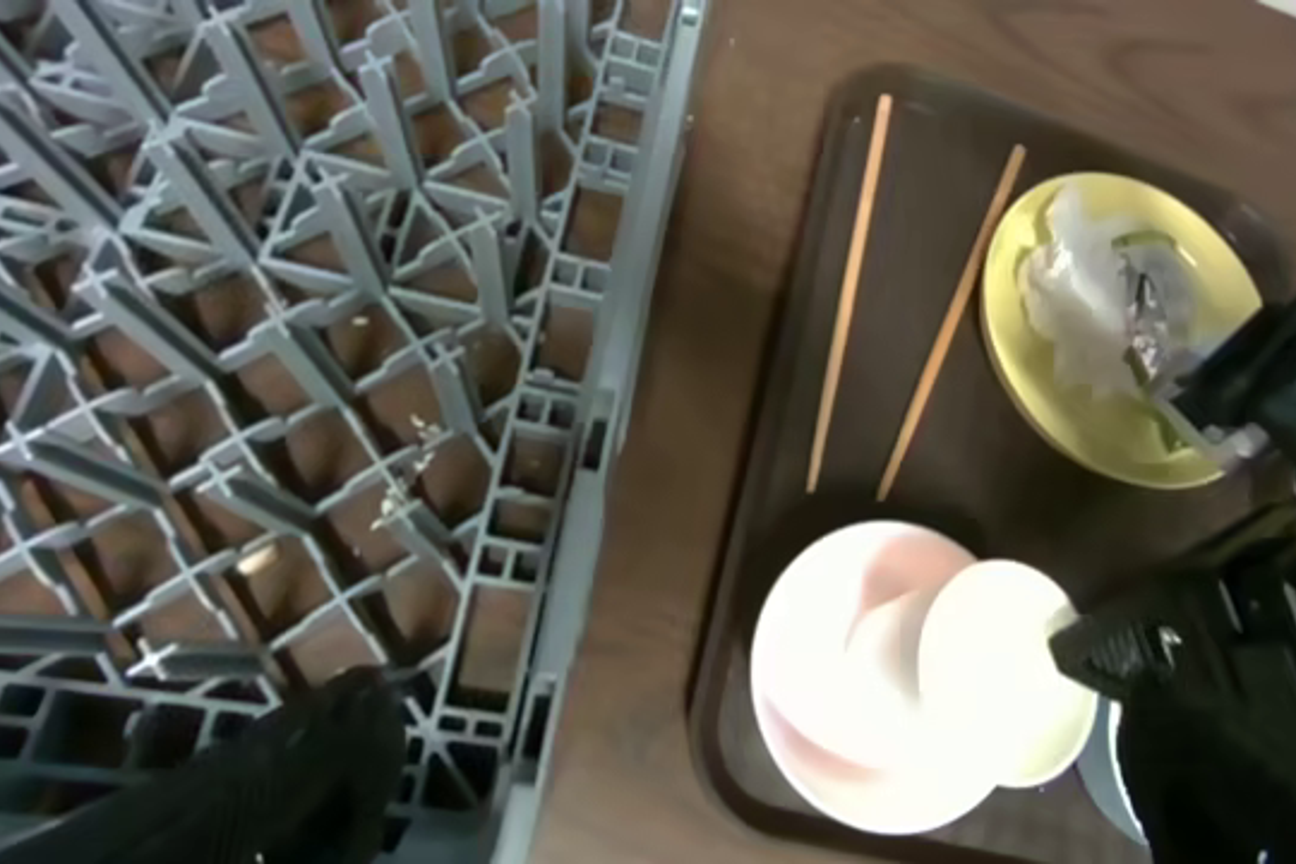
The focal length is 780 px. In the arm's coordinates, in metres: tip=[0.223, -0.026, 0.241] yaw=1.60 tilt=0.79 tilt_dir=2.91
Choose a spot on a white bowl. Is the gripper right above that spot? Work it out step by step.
White bowl: at (1011, 711)
Going straight down, the gripper lands at: (594, 684)
Gap right in the picture ≈ 0.142 m
Gap up in the picture ≈ -0.007 m
Picture right, in the arm's axes = (cos(yaw), sin(yaw)) = (cos(1.60), sin(1.60)) = (-0.029, 1.000)
Picture up, in the arm's axes = (-sin(yaw), cos(yaw)) = (-1.000, -0.029)
Move = gap right × picture right + gap up × picture up = 0.142 × (-0.029, 1.000) + (-0.007) × (-1.000, -0.029) = (0.003, 0.142) m
Target = tip + move = (0.223, -0.026) + (0.003, 0.142) = (0.226, 0.116) m
Distance to move = √(0.003² + 0.142²) = 0.142 m
Lined up (within 0.02 m)? 0.142 ≥ 0.02, so no
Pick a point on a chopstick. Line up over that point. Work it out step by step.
Chopstick: at (1016, 157)
Going straight down, the gripper lands at: (594, 684)
Gap right in the picture ≈ 0.222 m
Gap up in the picture ≈ 0.297 m
Picture right, in the arm's axes = (cos(yaw), sin(yaw)) = (cos(1.60), sin(1.60)) = (-0.029, 1.000)
Picture up, in the arm's axes = (-sin(yaw), cos(yaw)) = (-1.000, -0.029)
Move = gap right × picture right + gap up × picture up = 0.222 × (-0.029, 1.000) + 0.297 × (-1.000, -0.029) = (-0.303, 0.213) m
Target = tip + move = (0.223, -0.026) + (-0.303, 0.213) = (-0.080, 0.187) m
Distance to move = √((-0.303)² + 0.213²) = 0.370 m
Lined up to begin with (within 0.02 m)? 0.370 ≥ 0.02, so no
